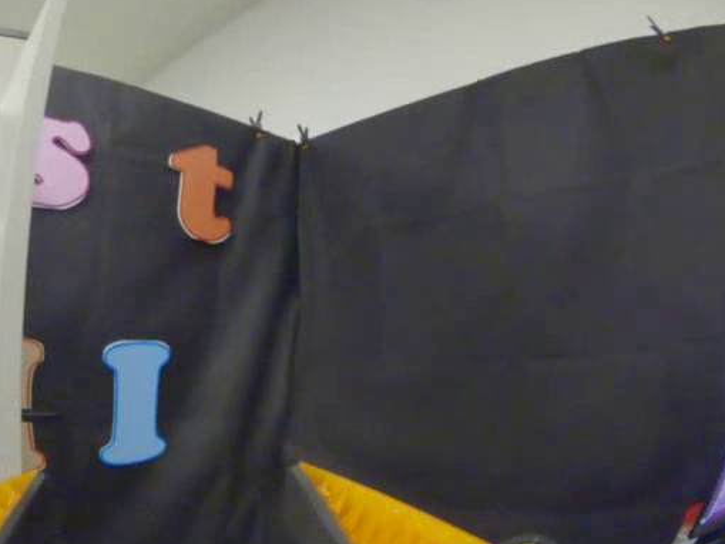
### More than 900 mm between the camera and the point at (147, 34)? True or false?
True.

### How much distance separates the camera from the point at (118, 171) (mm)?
819 mm.

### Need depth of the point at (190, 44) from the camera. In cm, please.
210.4 cm.

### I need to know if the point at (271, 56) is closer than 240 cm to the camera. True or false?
True.

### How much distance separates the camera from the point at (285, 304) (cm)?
108.2 cm.

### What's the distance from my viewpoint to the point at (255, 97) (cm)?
162.5 cm.

